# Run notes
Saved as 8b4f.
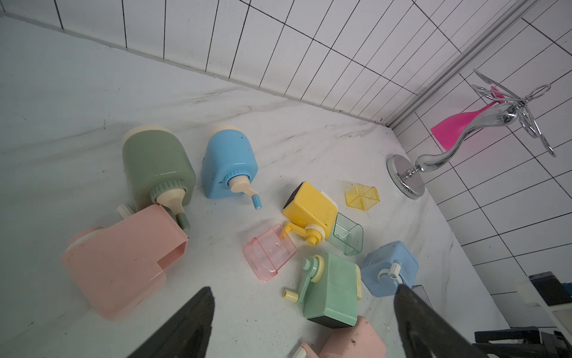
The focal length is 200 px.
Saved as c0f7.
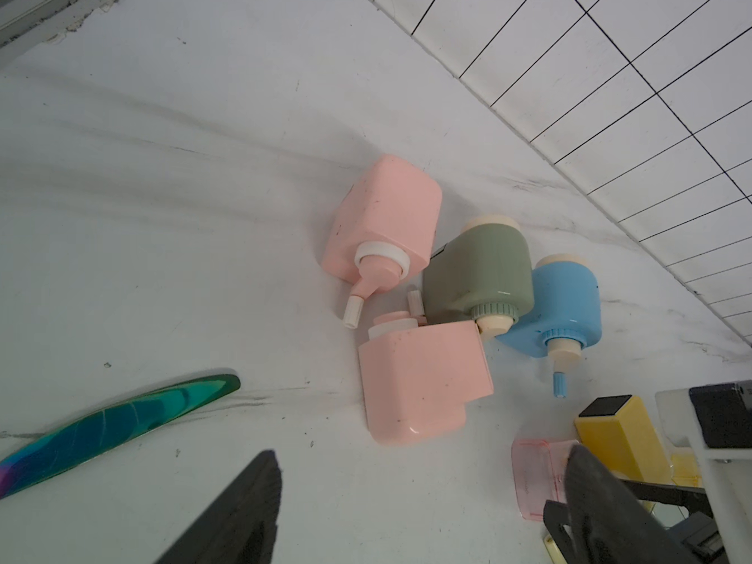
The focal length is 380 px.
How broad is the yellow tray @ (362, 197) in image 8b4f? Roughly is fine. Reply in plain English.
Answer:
Approximately 73 mm.
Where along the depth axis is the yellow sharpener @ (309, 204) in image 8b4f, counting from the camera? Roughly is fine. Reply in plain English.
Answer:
Roughly 324 mm.
